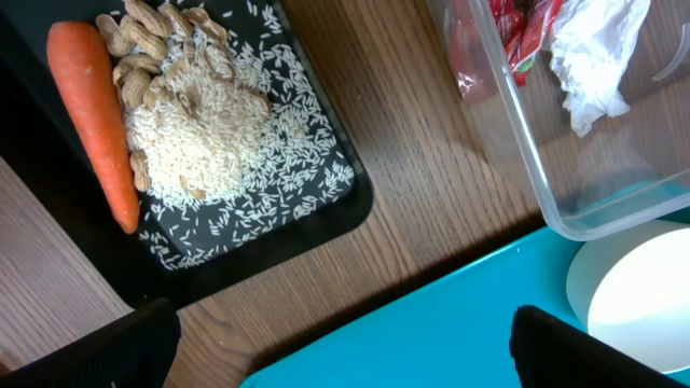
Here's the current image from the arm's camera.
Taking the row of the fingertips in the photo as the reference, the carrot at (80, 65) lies above it.
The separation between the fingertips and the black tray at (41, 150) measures 24.3 cm.
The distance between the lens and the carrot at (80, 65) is 19.8 cm.
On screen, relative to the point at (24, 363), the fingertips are higher.
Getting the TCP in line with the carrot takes 15.2 cm left and 5.2 cm up.
